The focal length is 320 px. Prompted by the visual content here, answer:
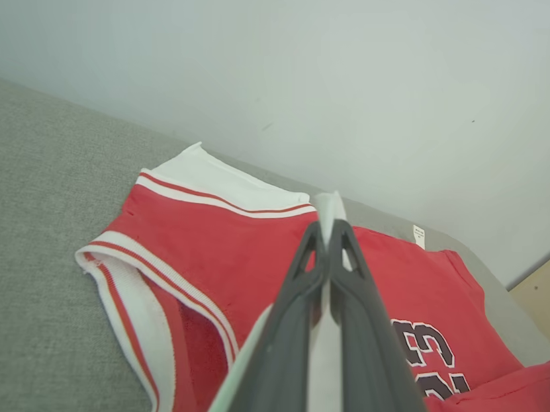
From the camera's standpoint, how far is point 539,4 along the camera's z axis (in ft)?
1.588

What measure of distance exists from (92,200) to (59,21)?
0.966ft

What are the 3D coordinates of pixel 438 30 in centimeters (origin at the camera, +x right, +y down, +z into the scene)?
(26.0, -28.2, 48.5)

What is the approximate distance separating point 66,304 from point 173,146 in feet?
0.712

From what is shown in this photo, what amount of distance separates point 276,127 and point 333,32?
16.4 centimetres

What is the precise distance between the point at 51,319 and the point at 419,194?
0.702m

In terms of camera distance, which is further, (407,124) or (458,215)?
(458,215)

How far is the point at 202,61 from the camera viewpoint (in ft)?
1.480

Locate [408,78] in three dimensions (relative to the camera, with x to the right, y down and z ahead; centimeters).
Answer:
(22.6, -21.9, 52.5)

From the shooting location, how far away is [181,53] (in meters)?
0.441

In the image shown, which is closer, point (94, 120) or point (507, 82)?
point (94, 120)

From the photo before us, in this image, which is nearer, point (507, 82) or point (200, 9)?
point (200, 9)

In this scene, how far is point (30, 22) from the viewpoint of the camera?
39.0 centimetres

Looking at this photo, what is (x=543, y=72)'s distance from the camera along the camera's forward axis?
1.849 feet

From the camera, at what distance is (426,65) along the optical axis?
1.696 ft

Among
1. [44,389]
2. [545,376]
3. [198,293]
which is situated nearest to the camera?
[44,389]

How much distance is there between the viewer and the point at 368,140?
58.3 centimetres

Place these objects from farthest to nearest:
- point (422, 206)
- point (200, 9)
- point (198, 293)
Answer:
point (422, 206) → point (200, 9) → point (198, 293)

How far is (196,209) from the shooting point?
27.1 cm

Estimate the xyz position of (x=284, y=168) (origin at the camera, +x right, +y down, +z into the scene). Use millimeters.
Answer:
(18, -67, 581)

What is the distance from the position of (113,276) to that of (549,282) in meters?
1.405

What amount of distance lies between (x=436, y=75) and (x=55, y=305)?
600mm

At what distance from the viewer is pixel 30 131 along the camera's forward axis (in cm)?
25.2
